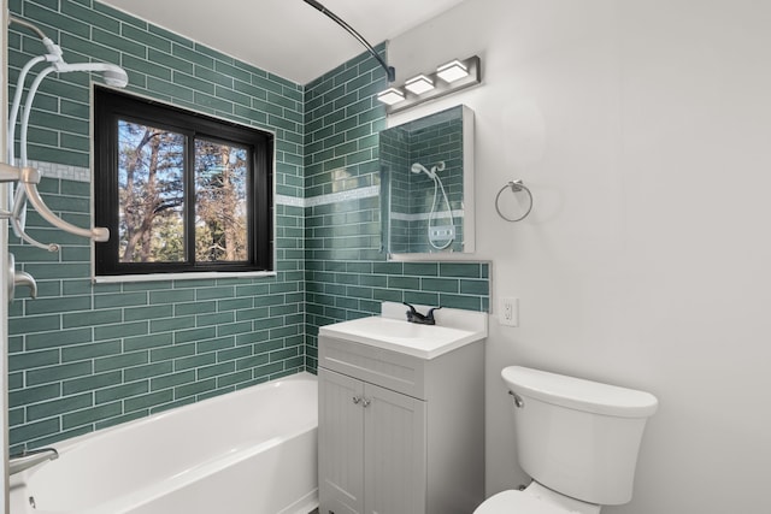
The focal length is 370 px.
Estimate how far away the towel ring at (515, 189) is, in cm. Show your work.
Edges: (513, 179), (513, 223)
Real span ≈ 20.1 cm
Span in the image = 223 − 179 = 44 px
Distance from the camera = focal length × real span / span in the image = 370 × 20.1 / 44 = 169.0 cm
